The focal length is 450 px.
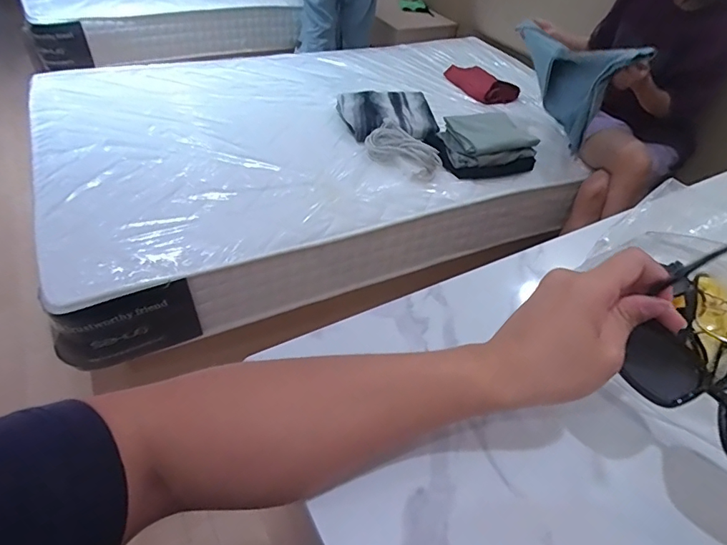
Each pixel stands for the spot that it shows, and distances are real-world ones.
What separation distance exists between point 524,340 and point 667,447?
17.3 cm

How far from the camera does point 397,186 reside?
133.4 centimetres

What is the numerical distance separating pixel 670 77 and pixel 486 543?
5.584 ft

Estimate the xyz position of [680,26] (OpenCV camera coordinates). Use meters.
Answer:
(0.995, -0.773, 1.416)

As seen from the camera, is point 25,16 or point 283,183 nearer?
point 283,183

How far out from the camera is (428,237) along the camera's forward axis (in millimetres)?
1369

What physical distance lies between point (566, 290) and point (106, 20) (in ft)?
8.466

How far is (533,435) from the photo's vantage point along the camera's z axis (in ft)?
1.157

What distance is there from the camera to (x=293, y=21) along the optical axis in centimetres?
259.8

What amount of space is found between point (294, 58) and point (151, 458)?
1.933 meters

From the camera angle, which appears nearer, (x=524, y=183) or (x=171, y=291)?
(x=171, y=291)

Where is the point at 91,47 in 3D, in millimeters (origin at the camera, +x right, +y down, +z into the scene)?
(-1304, -1081, 2170)

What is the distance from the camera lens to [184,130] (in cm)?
140.7

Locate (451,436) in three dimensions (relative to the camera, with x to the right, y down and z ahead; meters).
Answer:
(0.068, 0.126, 0.346)

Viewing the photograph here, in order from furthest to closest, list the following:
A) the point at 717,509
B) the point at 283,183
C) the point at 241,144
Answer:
the point at 241,144, the point at 283,183, the point at 717,509

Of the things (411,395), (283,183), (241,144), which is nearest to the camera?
(411,395)

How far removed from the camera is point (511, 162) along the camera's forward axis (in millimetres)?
1423

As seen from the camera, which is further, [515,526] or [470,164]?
[470,164]

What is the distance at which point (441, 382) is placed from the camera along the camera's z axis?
0.300 m

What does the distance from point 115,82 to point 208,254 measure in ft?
2.900

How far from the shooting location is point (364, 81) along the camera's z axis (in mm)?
1764

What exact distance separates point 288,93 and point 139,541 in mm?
1480

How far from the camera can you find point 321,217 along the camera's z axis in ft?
3.866
